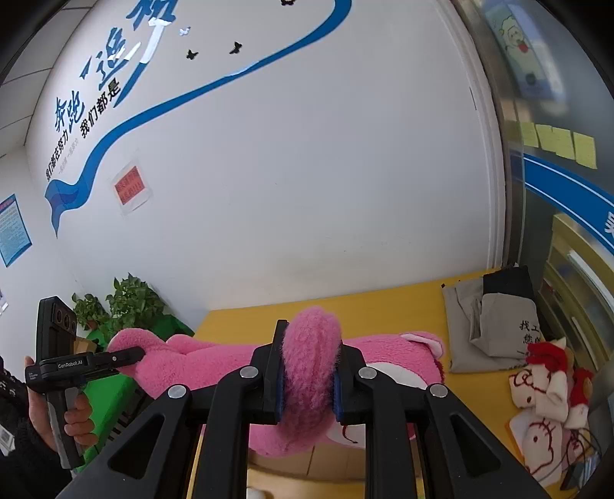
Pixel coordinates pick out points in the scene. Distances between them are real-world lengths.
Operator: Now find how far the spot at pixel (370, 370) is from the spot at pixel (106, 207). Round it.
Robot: My estimate is 1.38 meters.
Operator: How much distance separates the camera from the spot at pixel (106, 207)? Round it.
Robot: I'd estimate 0.89 meters.
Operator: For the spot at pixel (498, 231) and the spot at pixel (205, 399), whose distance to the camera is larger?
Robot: The spot at pixel (498, 231) is the more distant one.
